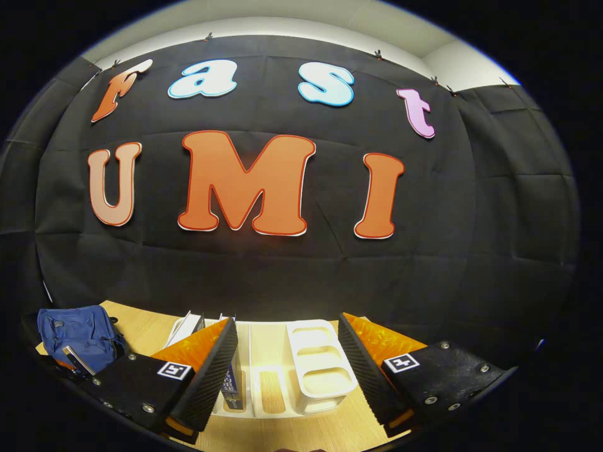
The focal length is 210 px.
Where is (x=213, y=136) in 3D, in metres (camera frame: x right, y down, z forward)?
(-0.241, -0.292, 0.478)

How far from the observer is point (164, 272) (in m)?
0.525

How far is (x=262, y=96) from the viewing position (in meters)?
0.495

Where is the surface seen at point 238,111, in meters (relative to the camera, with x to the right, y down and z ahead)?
(-0.176, -0.392, 0.488)

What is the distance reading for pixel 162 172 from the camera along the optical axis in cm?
47.0

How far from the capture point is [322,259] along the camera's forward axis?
0.600m

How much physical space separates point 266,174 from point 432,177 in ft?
2.028

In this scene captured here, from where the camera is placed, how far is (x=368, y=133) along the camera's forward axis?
0.568m

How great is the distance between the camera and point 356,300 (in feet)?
2.140

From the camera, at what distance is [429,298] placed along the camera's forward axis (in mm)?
725

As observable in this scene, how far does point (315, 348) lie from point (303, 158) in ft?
1.743

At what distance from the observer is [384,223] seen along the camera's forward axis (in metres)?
0.616

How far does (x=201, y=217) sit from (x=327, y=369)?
1.712 ft

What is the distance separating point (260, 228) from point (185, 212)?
223 millimetres
